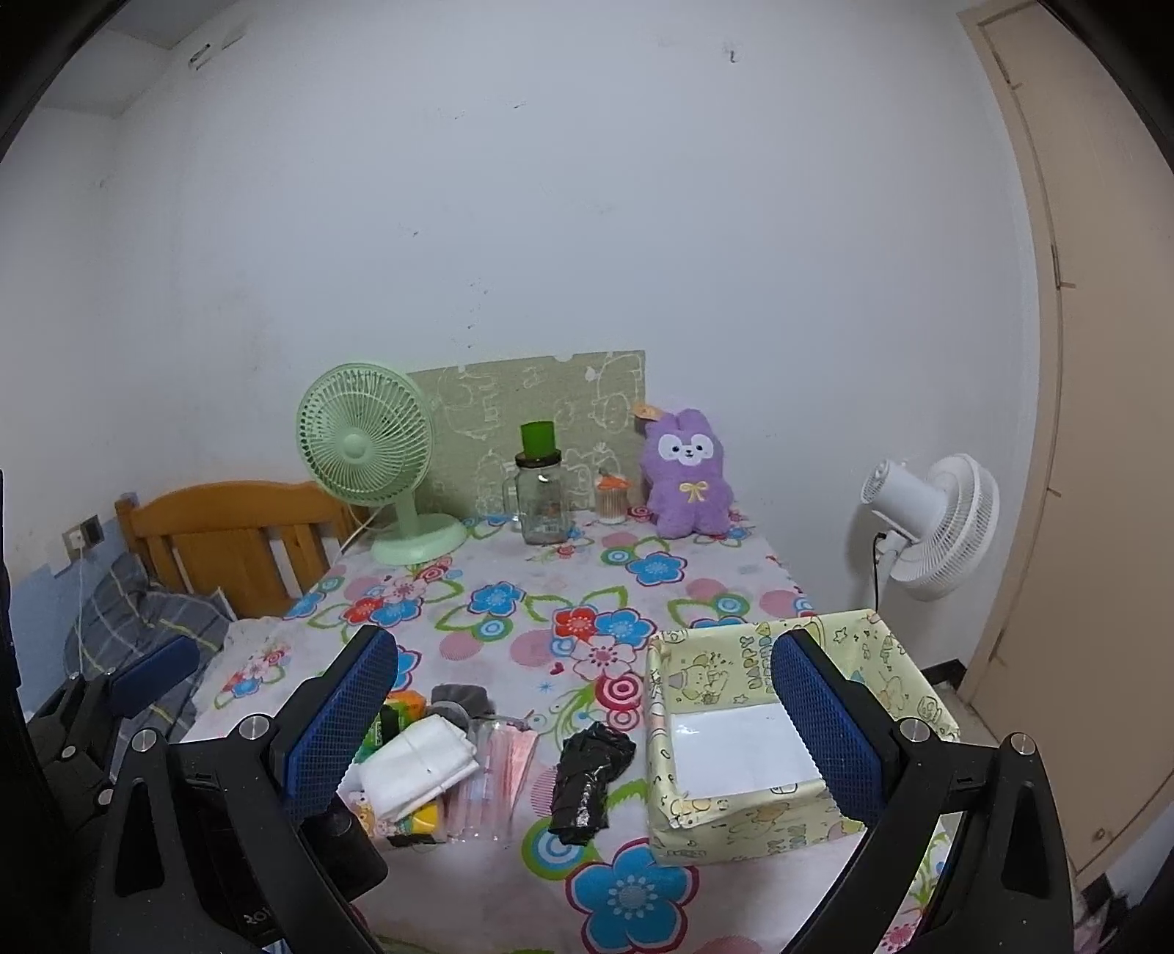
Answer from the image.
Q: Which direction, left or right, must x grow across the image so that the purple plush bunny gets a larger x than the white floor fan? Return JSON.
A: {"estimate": "left"}
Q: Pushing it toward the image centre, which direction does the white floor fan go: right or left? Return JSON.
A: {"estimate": "left"}
